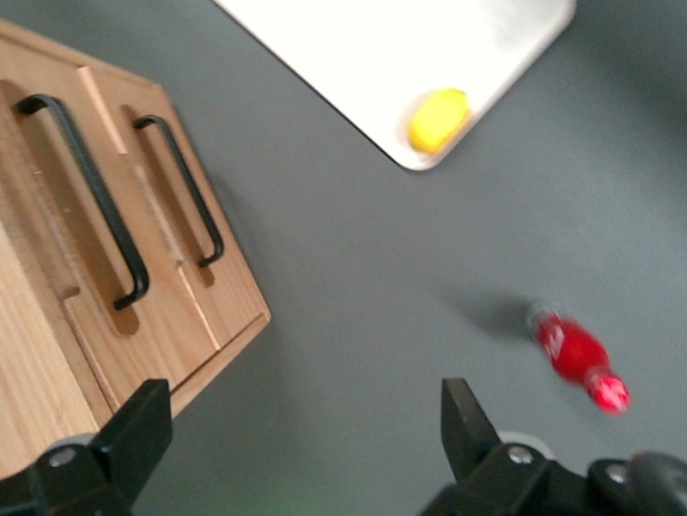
Query: need to line the fingers up with the bottle at [577, 357], which way, left or right?
Result: Right.
Query: Still short of the bottle at [577, 357] after the jaws advance 40cm straight ahead?
Result: No.
